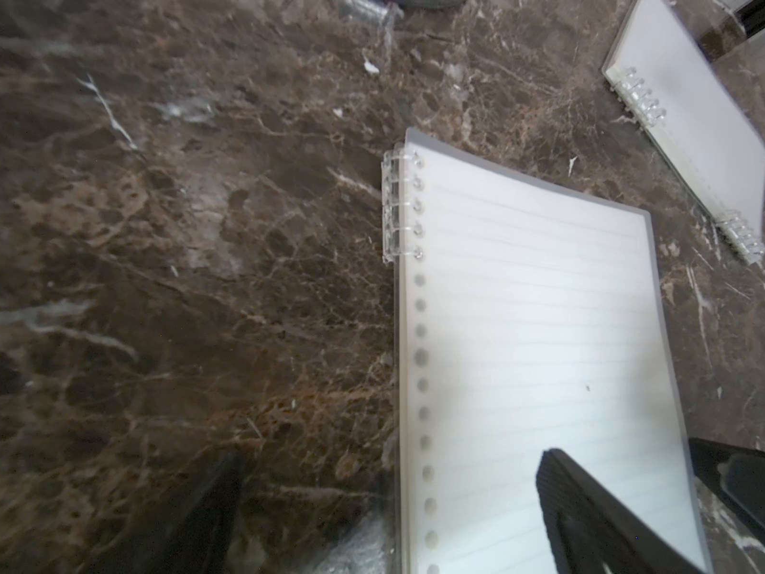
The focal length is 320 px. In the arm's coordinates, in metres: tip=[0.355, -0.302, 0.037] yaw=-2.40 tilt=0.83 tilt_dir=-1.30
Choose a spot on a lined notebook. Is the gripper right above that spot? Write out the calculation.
Lined notebook: at (536, 365)
Going straight down, the gripper lands at: (360, 452)
Error right in the image ≈ 0.086 m
Error up in the image ≈ 0.029 m
Image right, in the arm's axes = (cos(yaw), sin(yaw)) = (cos(-2.40), sin(-2.40)) = (-0.737, -0.675)
Image up, in the arm's axes = (-sin(yaw), cos(yaw)) = (0.675, -0.737)
Move = error right * image right + error up * image up = 0.086 * (-0.737, -0.675) + 0.029 * (0.675, -0.737) = (-0.044, -0.079) m
Goal = tip + move = (0.355, -0.302) + (-0.044, -0.079) = (0.311, -0.381) m
Distance to move = sqrt((-0.044)^2 + (-0.079)^2) = 0.090 m
Lined up (within 0.02 m)? 0.090 >= 0.02, so no
